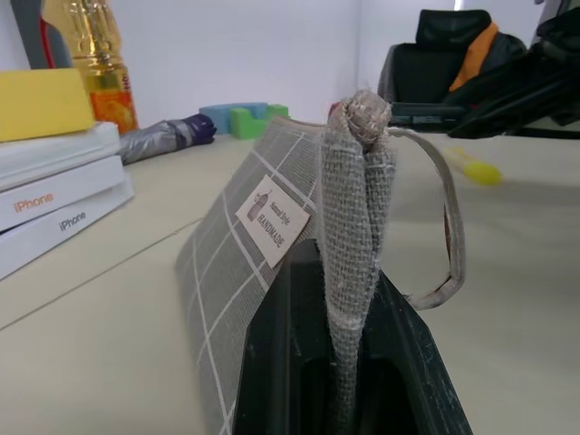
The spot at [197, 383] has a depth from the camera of 152 millimetres.
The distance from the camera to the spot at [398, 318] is 62 millimetres.
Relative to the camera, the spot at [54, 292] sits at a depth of 227 millimetres.
